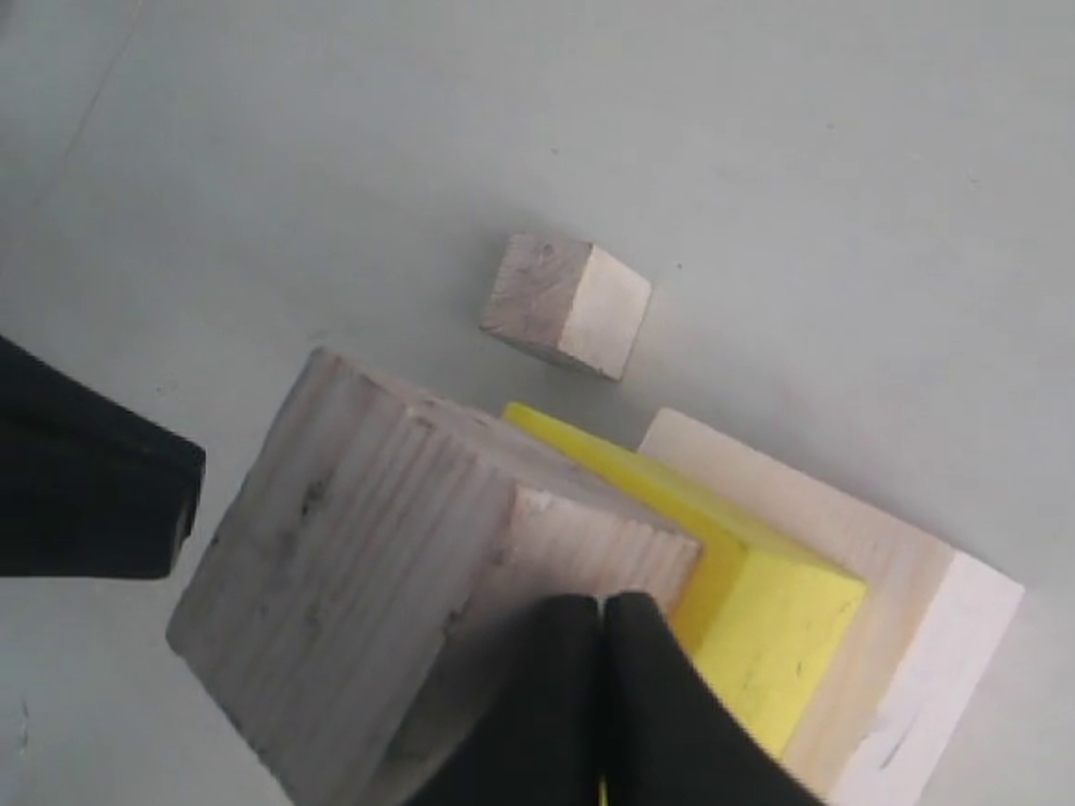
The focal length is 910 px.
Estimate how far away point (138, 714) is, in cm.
45.7
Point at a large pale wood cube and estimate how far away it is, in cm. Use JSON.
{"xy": [393, 536], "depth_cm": 11.4}
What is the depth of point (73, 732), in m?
0.485
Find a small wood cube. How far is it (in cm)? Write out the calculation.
Pixel: (566, 304)
Edge pixels: (496, 277), (638, 326)
Span in the image = sqrt((638 - 496)**2 + (326 - 277)**2) = 150 px
Real span ~ 5.5 cm
Distance from the camera = focal length * real span / span in the image = 910 * 5.5 / 150 = 33.4 cm
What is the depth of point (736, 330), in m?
0.315
